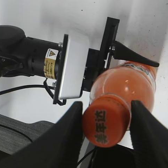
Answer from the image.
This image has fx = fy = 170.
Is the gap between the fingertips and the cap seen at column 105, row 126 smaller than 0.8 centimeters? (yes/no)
No
